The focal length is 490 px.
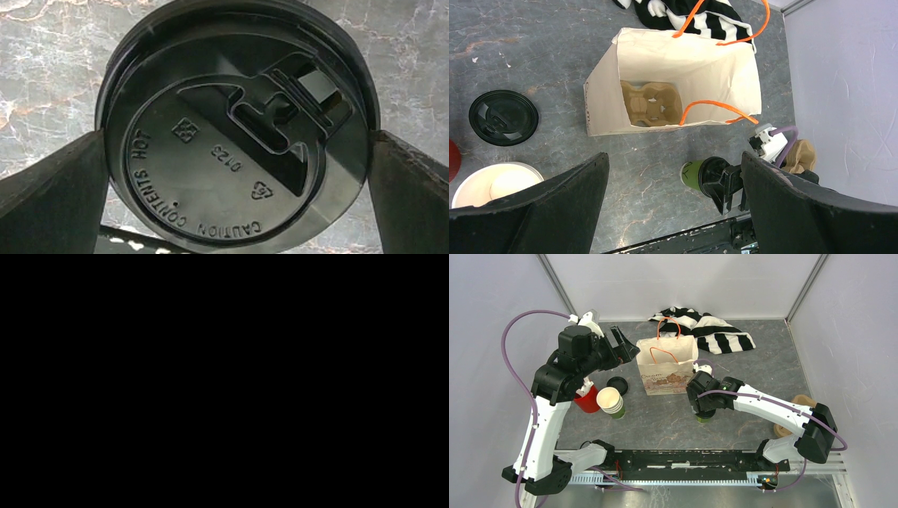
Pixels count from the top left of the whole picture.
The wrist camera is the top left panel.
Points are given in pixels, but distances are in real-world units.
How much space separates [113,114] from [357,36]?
153mm

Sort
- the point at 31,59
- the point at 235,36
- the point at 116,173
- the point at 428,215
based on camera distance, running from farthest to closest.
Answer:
the point at 31,59
the point at 116,173
the point at 235,36
the point at 428,215

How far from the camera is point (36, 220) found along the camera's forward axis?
3.83 inches

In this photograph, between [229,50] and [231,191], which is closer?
[229,50]

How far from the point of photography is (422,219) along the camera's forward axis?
0.332 feet

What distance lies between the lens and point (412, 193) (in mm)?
107

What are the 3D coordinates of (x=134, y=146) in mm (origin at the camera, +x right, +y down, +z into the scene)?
(-26, 5, 148)

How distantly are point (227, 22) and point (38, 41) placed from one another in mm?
159

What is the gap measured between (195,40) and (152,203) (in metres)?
0.055

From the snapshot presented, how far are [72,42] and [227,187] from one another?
14.5 cm

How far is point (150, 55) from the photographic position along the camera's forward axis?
0.135m

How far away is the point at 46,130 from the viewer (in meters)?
0.281

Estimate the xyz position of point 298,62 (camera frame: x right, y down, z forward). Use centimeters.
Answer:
(2.0, -1.8, 13.3)

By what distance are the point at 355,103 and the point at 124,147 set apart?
2.68 inches

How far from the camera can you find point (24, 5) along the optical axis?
0.249 meters

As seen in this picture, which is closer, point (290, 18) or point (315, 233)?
point (290, 18)

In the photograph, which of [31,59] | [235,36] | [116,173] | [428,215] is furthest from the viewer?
[31,59]

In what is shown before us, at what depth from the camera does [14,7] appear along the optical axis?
0.249 m

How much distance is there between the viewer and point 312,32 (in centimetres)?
13.7

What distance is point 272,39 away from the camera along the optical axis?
0.130 meters

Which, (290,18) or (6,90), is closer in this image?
(290,18)

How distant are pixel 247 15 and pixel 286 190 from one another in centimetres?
5.5

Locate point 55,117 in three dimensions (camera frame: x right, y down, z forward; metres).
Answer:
(-0.094, -0.006, 0.277)
